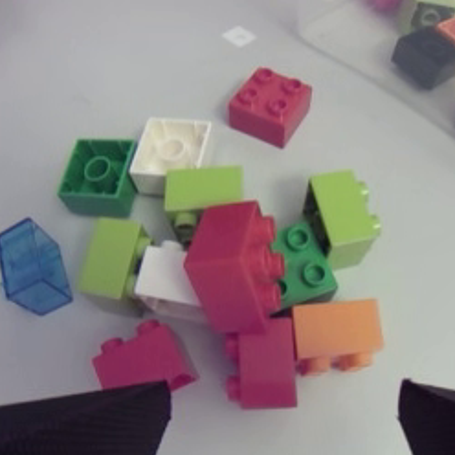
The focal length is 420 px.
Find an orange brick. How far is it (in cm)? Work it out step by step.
Position in the image: (336, 325)
Endpoints: (296, 341), (380, 332)
Size in the image = sqrt((380 - 296)^2 + (341 - 332)^2) = 84 px
Physical size ≈ 3.0 cm
Depth = focal length * physical size / size in the image = 420 * 3.0 / 84 = 15.0 cm
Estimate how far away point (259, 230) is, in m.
0.134
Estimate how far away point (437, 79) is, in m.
0.187
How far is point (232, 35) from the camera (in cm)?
23.0
